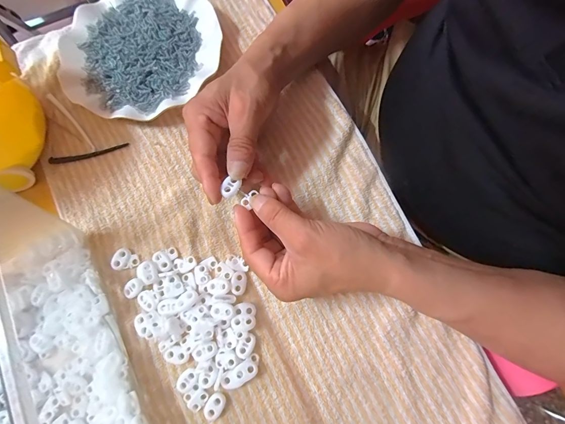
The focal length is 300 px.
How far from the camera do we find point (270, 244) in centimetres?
27.9

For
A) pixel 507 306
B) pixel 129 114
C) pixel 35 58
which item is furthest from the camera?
pixel 35 58

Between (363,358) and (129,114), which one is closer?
(363,358)

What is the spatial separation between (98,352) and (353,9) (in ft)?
1.38

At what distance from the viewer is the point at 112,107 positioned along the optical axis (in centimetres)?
32.7

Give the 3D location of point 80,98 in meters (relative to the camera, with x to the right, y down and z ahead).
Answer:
(-0.221, -0.124, 0.332)

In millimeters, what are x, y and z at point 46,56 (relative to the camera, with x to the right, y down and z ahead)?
(-291, -192, 374)

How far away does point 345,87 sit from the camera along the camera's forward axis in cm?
40.8

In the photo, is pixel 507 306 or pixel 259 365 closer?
pixel 507 306

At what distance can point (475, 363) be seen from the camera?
0.27 metres

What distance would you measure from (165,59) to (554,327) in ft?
1.43

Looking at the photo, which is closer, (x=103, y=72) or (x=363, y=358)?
(x=363, y=358)

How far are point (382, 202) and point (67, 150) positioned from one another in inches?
13.75

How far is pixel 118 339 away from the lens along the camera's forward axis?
279 mm

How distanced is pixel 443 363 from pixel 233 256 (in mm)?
217

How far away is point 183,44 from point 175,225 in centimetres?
21.4

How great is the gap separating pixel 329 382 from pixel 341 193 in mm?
180

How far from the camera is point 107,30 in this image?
35.6cm

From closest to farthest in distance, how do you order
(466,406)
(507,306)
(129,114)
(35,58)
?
(507,306) < (466,406) < (129,114) < (35,58)

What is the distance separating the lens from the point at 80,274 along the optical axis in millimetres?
285

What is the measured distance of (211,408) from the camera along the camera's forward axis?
0.876ft

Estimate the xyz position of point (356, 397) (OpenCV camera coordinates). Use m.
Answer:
(0.067, 0.166, 0.270)

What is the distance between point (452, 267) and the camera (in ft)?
0.79
